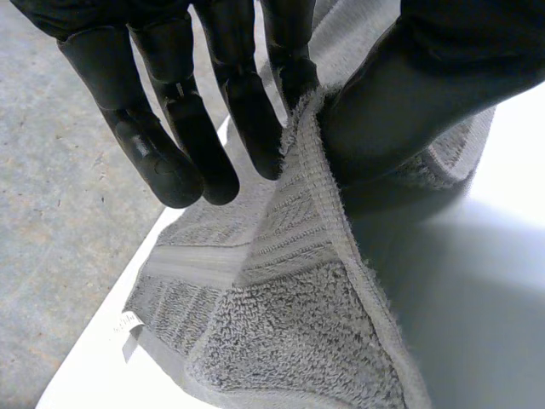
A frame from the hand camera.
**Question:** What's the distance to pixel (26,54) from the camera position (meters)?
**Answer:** 0.523 meters

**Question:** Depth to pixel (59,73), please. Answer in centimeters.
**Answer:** 54.5 centimeters

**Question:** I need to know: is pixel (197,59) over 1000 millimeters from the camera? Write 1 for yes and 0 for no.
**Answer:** 0

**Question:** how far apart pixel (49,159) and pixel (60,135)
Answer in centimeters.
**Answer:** 4.4 centimeters

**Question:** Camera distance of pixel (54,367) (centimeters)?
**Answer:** 56.3 centimeters

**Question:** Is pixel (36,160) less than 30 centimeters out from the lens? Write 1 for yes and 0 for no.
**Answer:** 0

